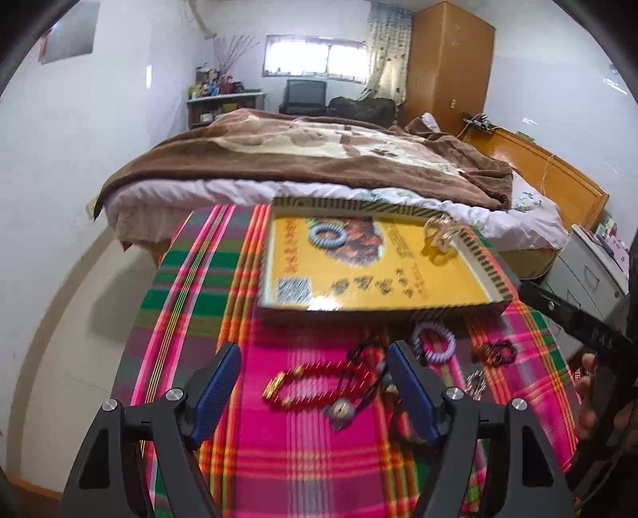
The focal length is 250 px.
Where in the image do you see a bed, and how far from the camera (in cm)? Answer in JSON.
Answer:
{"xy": [303, 167], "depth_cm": 68.6}

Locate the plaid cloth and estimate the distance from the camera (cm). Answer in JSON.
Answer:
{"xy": [191, 287], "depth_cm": 26.6}

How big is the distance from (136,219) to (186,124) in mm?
1991

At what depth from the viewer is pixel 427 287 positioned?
0.300 m

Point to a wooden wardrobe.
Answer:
(447, 64)

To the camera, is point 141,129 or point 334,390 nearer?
point 334,390

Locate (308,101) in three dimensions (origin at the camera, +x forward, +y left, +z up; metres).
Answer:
(2.091, 0.084, 1.878)

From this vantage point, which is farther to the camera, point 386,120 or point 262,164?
point 386,120

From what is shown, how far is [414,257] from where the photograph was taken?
344 millimetres

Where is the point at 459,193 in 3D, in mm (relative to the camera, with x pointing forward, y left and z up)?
(786, -549, 330)

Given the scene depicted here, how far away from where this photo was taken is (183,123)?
1734mm

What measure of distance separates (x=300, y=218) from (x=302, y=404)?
29.1 centimetres

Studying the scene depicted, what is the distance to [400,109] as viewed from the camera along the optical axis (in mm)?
2102

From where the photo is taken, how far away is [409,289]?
294 millimetres

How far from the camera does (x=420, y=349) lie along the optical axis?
22.8 cm

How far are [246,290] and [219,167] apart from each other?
518 mm

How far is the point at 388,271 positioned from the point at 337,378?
0.164 metres

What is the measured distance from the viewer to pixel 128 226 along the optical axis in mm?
541

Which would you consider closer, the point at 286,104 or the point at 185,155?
the point at 185,155

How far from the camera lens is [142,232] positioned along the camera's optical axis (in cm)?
56.0
